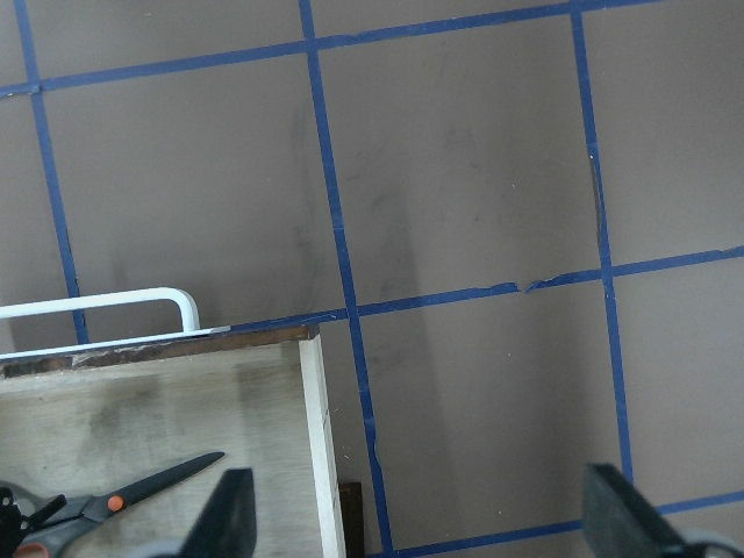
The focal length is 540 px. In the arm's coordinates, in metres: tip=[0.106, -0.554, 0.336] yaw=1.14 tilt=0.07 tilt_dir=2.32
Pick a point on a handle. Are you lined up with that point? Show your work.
Handle: at (161, 293)
Spot straight below the gripper: (379, 330)
Offset right in the image: about -0.145 m
Offset up in the image: about 0.047 m
Image right, in the arm's axes = (cos(yaw), sin(yaw)) = (cos(1.14), sin(1.14)) = (0.418, 0.909)
Image up, in the arm's axes = (-sin(yaw), cos(yaw)) = (-0.909, 0.418)
Move = offset right * image right + offset up * image up = -0.145 * (0.418, 0.909) + 0.047 * (-0.909, 0.418) = (-0.103, -0.112) m
Goal = tip + move = (0.106, -0.554) + (-0.103, -0.112) = (0.003, -0.666) m
Length of the move = sqrt((-0.103)^2 + (-0.112)^2) = 0.152 m
Lined up (within 0.02 m)? 0.152 >= 0.02, so no
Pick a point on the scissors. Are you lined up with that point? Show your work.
Scissors: at (81, 514)
Spot straight below the gripper: (379, 330)
Offset right in the image: about -0.207 m
Offset up in the image: about -0.102 m
Image right, in the arm's axes = (cos(yaw), sin(yaw)) = (cos(1.14), sin(1.14)) = (0.418, 0.909)
Image up, in the arm's axes = (-sin(yaw), cos(yaw)) = (-0.909, 0.418)
Move = offset right * image right + offset up * image up = -0.207 * (0.418, 0.909) + (-0.102) * (-0.909, 0.418) = (0.006, -0.231) m
Goal = tip + move = (0.106, -0.554) + (0.006, -0.231) = (0.112, -0.785) m
Length of the move = sqrt(0.006^2 + (-0.231)^2) = 0.231 m
Lined up (within 0.02 m)? 0.231 >= 0.02, so no
